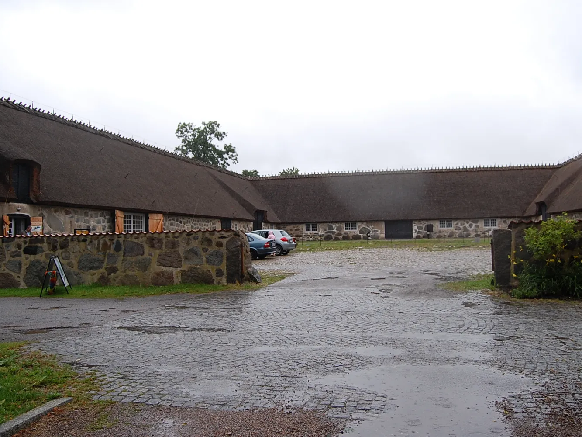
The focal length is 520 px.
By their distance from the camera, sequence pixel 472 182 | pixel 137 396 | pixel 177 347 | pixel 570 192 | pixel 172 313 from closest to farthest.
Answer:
pixel 137 396 < pixel 177 347 < pixel 172 313 < pixel 570 192 < pixel 472 182

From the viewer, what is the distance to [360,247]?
30.4 m

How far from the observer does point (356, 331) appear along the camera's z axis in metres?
7.39

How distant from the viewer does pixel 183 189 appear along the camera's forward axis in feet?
102

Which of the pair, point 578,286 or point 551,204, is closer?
point 578,286

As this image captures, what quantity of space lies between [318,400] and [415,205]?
3854 centimetres

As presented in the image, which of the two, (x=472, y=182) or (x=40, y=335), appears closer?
(x=40, y=335)

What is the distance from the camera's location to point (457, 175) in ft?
147

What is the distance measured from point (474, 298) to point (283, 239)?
695 inches

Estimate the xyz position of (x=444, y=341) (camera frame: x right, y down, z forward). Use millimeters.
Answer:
(1972, 1571, 6684)

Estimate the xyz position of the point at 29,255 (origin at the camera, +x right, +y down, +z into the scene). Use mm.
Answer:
(-6800, 960, 13829)

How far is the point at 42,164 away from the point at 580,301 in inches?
747

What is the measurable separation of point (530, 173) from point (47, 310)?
41243mm

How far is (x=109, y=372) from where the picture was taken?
5624 millimetres

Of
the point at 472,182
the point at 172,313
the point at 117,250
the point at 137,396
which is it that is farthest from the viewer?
the point at 472,182

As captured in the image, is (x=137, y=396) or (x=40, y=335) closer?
(x=137, y=396)

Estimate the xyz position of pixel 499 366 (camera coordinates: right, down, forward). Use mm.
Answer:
(2188, 1552, 5459)

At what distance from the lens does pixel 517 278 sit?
10917 millimetres

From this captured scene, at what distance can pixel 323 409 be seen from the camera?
4366 millimetres

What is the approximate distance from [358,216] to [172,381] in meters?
37.0

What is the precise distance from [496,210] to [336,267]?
25.9 meters

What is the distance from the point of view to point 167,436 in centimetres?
395

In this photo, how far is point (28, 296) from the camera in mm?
12563
